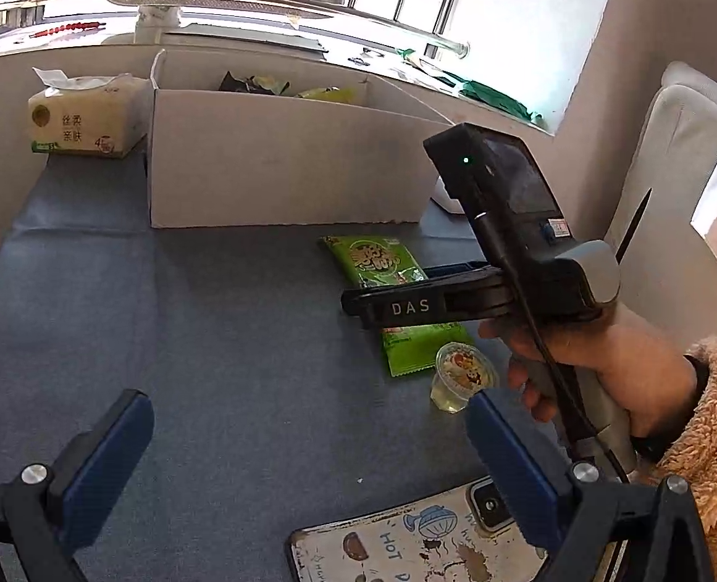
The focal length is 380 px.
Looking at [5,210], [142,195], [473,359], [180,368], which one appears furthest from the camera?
[5,210]

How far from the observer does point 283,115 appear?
0.262 meters

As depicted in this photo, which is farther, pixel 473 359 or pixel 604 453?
pixel 473 359

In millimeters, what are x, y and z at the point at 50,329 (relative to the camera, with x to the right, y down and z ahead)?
(-190, 26, 179)

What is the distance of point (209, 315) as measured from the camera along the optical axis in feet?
0.772

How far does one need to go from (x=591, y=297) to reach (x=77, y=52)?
0.588 metres

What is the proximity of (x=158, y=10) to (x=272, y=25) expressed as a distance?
0.379 metres

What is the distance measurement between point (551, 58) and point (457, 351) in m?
0.806

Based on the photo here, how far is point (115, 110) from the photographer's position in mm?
304

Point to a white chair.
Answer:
[665,173]

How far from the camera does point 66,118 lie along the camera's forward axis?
290 mm

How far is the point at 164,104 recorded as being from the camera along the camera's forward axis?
213mm

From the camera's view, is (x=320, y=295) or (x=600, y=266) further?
(x=320, y=295)

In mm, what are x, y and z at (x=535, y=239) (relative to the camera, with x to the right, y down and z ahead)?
(87, -24, 169)

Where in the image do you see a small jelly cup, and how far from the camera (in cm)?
(462,376), 22.7 cm

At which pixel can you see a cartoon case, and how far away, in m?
(413, 577), 0.143 m

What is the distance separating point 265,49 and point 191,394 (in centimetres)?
50.3

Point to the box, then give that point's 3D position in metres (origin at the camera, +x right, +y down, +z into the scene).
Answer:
(283, 170), at (-0.060, -0.100, 0.297)

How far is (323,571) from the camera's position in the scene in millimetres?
136

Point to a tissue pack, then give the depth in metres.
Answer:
(86, 117), 0.297 metres

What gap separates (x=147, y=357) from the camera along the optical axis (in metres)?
0.196

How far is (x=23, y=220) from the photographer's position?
229 millimetres
